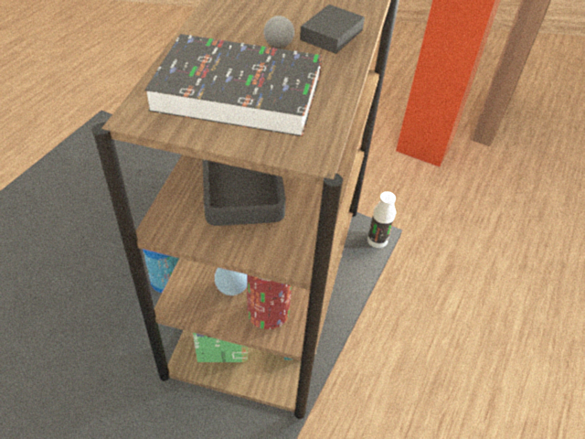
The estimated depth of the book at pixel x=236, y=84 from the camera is 642 mm.
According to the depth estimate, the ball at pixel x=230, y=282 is 907 mm from the camera.
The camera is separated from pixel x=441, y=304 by 2244 mm.
